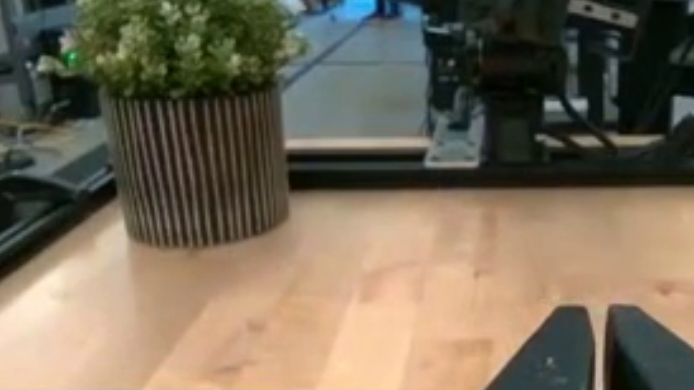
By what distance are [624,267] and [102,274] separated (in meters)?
0.37

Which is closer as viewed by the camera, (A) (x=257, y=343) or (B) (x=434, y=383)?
(B) (x=434, y=383)

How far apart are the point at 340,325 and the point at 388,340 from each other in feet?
0.12

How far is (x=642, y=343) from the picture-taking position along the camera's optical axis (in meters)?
0.09

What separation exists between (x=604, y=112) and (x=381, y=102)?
10.616 ft

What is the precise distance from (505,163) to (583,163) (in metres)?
0.07

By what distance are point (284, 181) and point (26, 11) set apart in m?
4.25

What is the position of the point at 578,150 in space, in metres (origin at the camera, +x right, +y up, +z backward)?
(0.216, 0.042, -0.744)

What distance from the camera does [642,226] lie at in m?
0.62

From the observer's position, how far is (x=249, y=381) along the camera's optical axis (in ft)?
1.53

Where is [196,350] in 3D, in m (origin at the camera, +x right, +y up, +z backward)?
(-0.084, -0.091, -0.504)

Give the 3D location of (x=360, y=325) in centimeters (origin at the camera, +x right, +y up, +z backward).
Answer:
(1.0, -8.0, -51.3)

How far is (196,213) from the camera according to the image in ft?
2.13

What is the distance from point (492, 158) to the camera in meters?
0.75

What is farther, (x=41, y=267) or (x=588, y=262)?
(x=41, y=267)

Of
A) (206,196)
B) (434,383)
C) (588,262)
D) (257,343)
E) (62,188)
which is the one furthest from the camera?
(62,188)

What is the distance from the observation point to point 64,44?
2.129 ft

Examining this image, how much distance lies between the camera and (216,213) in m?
0.65

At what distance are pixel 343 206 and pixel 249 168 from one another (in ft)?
0.33

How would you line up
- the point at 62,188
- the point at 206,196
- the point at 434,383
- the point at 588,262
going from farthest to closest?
the point at 62,188, the point at 206,196, the point at 588,262, the point at 434,383

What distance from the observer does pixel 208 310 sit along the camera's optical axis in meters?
0.55

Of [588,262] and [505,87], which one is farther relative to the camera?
[505,87]

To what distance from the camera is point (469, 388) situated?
43.3 cm
